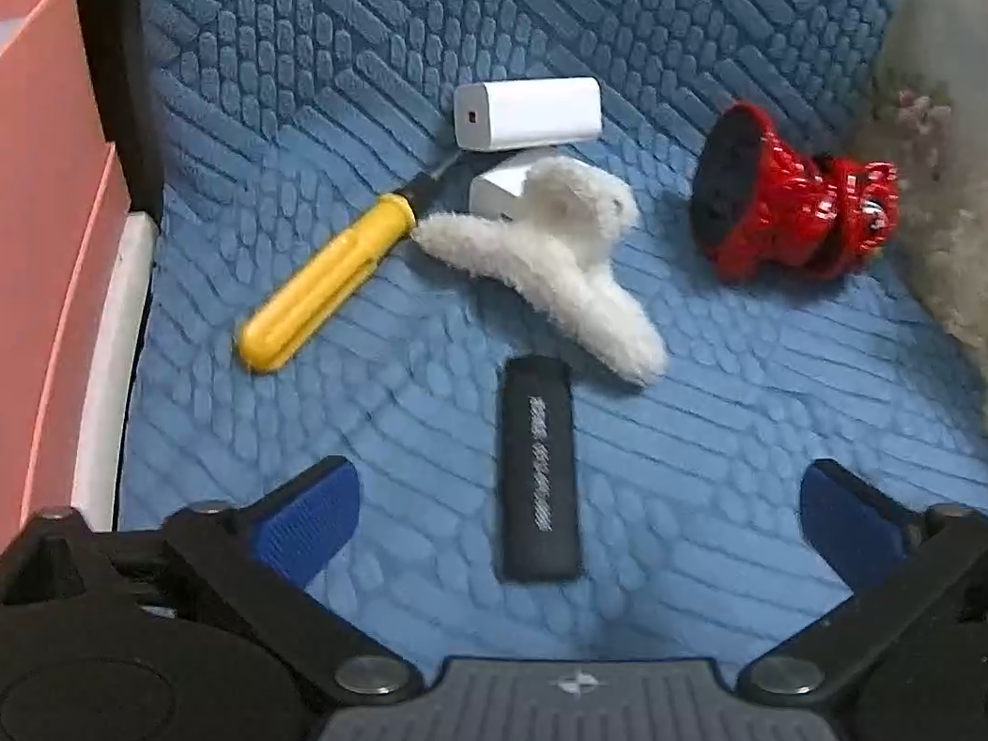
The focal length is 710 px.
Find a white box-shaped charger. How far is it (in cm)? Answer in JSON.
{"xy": [528, 113], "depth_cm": 28.3}
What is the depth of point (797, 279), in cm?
32.0
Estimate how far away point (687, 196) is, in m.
0.346
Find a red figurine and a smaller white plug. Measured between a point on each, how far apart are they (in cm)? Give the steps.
Red figurine: at (790, 215), depth ≈ 28.3 cm
Smaller white plug: at (495, 187), depth ≈ 28.7 cm
Offset in the image plane ≈ 12.2 cm
Depth offset = 28.7 - 28.3 = 0.4 cm
Distance = √(offset in the image plane² + depth offset²) = √(12.2² + 0.4²) = 12.2 cm
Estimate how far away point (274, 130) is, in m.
0.278
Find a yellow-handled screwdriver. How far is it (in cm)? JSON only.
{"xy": [326, 280], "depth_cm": 25.1}
